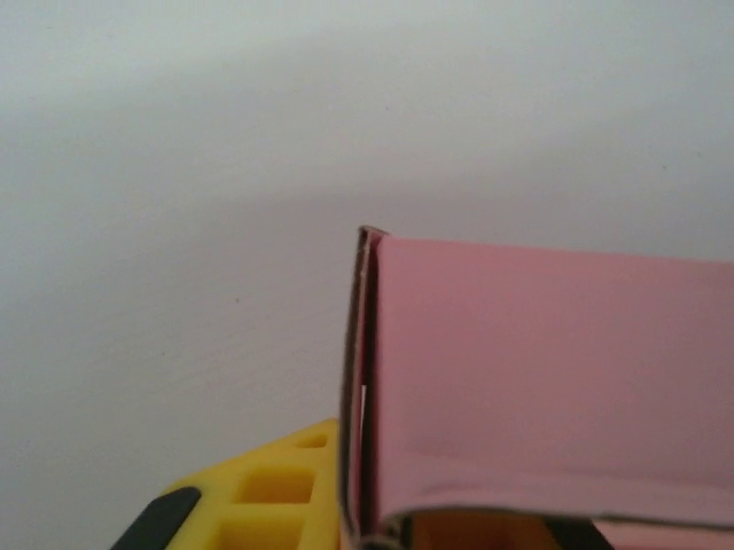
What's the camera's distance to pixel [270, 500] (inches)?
2.8 in
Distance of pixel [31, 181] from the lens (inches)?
5.8 in
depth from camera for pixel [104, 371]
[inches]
5.1 in
